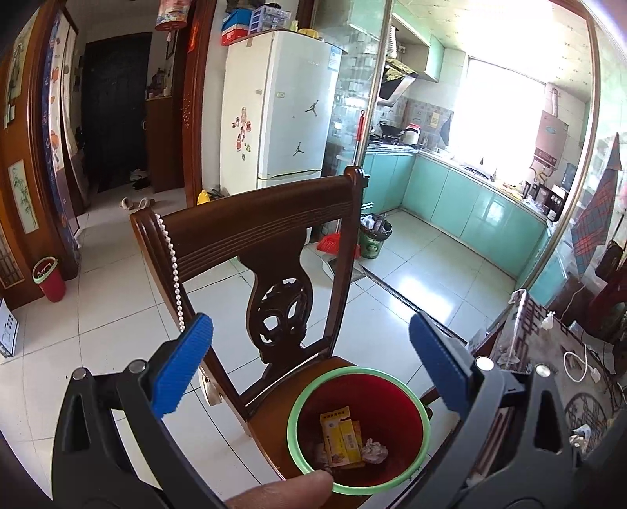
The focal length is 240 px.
whats closer to the camera the point at (358, 157) or the point at (309, 191) point at (309, 191)
whats closer to the camera the point at (252, 397) or the point at (368, 331) point at (252, 397)
whats closer to the camera the point at (330, 138) or the point at (381, 414) point at (381, 414)
Give me the range from the camera to the point at (120, 287). In meters, please. Round it. Just the number. 1.2
